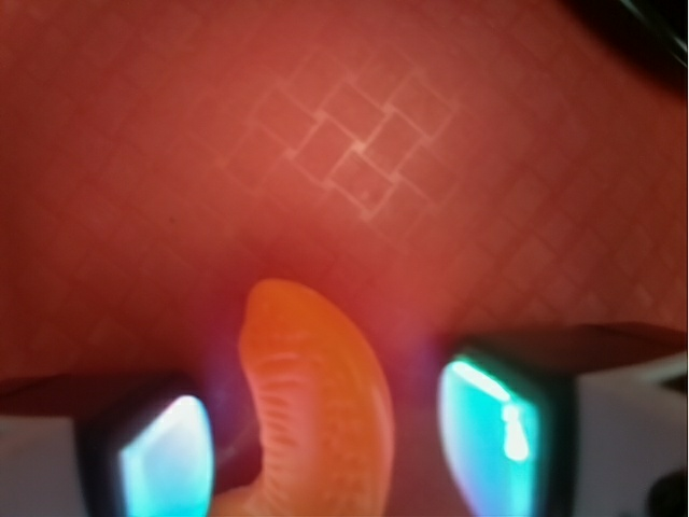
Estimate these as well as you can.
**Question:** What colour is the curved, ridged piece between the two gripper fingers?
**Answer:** Orange

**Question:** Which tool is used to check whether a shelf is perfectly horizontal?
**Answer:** A spirit level

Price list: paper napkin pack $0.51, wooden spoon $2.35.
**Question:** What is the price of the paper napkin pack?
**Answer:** $0.51

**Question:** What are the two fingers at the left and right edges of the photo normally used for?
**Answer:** Gripping and picking things up

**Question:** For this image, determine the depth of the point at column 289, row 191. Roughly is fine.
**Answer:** 0.06 meters

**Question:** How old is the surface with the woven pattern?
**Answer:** The photo can't show how old the surface is.

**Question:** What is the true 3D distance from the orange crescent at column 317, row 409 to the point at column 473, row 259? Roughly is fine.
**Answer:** 0.04 meters

